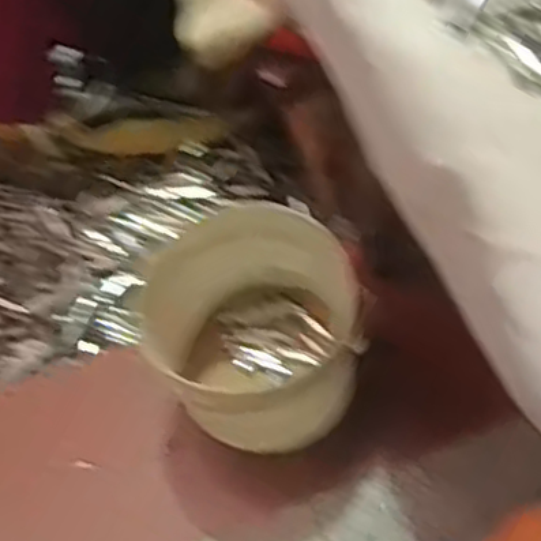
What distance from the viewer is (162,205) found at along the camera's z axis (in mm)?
1255

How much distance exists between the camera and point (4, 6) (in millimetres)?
1131

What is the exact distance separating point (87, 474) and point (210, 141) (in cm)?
55.0

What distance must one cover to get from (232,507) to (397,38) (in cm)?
56.7

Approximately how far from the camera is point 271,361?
3.332 ft

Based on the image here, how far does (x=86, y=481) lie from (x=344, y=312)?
347 mm

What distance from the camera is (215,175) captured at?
1291 mm

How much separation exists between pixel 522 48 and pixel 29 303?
0.877 metres

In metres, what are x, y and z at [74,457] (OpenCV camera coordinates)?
(-0.217, 0.209, 0.983)

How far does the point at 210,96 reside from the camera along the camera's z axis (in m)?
1.269

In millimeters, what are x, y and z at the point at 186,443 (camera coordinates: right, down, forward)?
(-95, 197, 991)

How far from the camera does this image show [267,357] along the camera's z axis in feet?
3.346

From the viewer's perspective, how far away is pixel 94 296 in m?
1.212

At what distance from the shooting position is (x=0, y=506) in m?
0.984

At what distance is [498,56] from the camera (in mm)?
596

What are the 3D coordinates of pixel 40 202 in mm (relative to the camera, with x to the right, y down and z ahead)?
(-336, -97, 1338)
